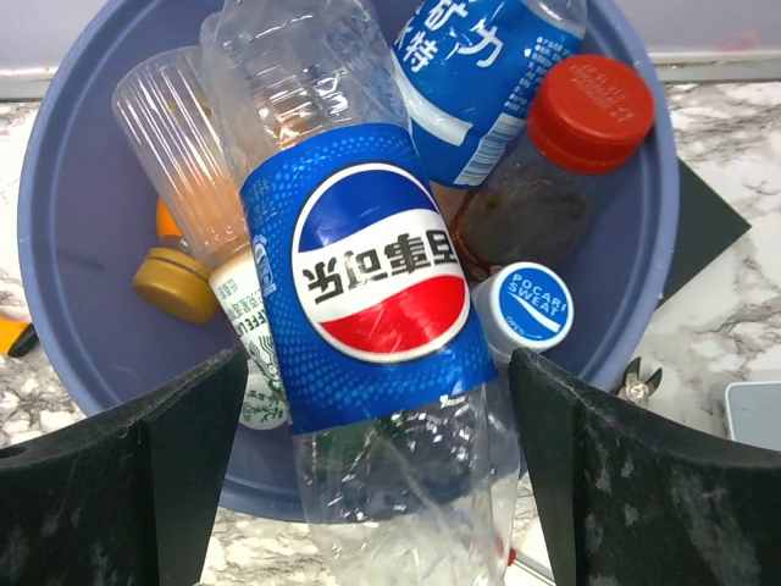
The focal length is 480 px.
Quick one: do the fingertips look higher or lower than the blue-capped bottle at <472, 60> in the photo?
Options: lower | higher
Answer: lower
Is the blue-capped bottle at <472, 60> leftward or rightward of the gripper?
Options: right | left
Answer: right
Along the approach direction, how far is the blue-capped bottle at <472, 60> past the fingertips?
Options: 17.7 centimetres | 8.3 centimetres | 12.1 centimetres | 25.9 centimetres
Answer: 8.3 centimetres
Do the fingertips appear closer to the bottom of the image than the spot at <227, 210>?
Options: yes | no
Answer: yes
